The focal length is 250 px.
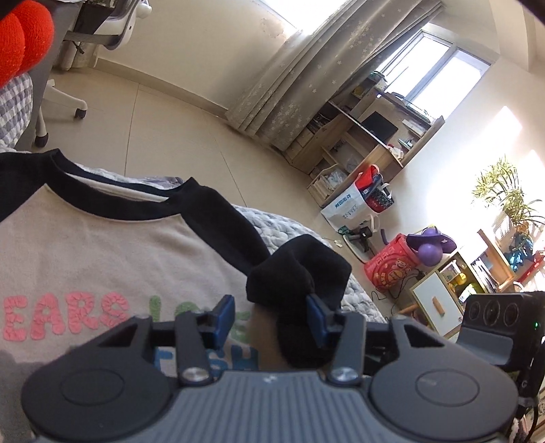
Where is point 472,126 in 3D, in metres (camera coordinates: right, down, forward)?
(1.588, -0.887, 1.359)

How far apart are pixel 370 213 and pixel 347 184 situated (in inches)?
12.15

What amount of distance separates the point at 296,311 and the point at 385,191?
1.854 meters

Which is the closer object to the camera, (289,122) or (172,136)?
(172,136)

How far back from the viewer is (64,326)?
0.103 m

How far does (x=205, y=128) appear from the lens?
162.9cm

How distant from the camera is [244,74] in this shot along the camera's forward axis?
181.8 cm

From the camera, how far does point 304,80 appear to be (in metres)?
1.811

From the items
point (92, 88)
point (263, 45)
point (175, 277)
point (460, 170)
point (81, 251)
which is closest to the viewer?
point (81, 251)

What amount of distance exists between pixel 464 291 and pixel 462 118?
1.370m

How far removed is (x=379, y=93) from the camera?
6.875 ft

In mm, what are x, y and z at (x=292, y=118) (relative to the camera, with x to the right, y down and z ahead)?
(210, -1088, 2084)

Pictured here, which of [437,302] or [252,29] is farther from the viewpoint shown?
[252,29]

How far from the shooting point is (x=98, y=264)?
5.70 inches

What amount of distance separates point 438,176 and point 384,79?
1237 mm

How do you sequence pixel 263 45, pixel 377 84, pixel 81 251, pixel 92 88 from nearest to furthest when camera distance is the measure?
pixel 81 251
pixel 92 88
pixel 263 45
pixel 377 84

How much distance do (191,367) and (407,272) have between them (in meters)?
1.741

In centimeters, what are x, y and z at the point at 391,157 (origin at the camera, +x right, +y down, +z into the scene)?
(96.3, -64.8, 176.1)

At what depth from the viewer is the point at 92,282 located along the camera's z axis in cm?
13.3

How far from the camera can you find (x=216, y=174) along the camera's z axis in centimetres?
127.8

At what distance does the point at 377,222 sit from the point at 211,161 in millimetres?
1262

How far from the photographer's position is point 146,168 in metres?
0.938

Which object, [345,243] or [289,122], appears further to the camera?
[289,122]
